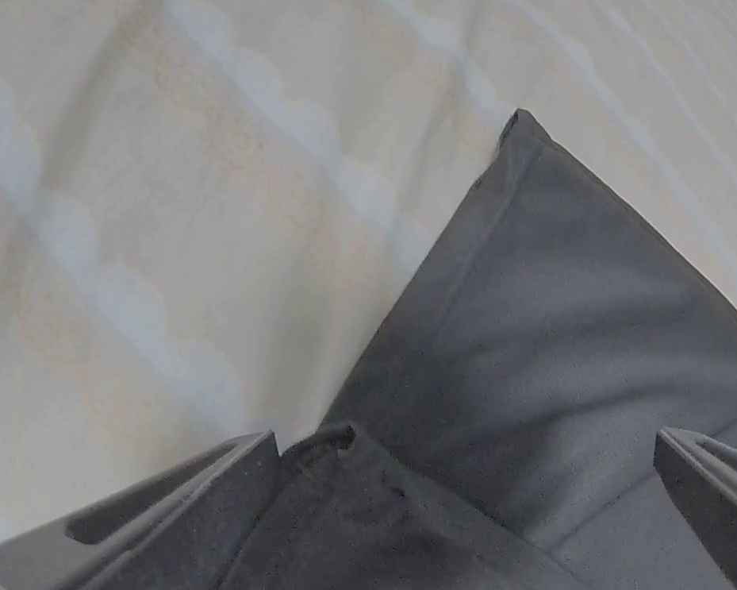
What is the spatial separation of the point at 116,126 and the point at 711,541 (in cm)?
18.7

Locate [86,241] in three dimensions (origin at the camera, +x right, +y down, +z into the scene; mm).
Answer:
(-82, -13, 112)

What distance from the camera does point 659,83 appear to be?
0.213m

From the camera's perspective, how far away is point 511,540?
0.415 feet

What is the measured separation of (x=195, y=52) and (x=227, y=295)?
85 mm

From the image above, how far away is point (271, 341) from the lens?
0.123 meters

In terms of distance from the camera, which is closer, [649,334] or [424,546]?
[424,546]

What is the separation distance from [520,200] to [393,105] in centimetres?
6.3

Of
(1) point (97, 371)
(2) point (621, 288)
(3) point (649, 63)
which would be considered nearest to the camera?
(1) point (97, 371)

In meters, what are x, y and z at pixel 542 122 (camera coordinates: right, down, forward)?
(0.079, -0.080, 0.169)

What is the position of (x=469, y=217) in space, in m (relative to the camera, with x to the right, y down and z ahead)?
(0.037, -0.029, 0.148)

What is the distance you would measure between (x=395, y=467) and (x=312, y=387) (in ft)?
0.114

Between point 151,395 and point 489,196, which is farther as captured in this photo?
point 489,196

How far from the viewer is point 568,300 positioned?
15.1cm

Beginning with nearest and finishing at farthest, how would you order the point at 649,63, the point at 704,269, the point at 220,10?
the point at 220,10
the point at 704,269
the point at 649,63

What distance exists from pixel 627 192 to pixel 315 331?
0.549ft

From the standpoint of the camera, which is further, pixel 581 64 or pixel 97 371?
pixel 581 64

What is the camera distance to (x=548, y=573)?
0.417 feet

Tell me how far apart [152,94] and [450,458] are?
0.496ft

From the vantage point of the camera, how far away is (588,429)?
14.3cm

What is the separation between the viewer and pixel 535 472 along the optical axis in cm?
13.4

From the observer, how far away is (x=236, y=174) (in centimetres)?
12.8

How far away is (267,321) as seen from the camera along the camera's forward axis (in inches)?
4.86
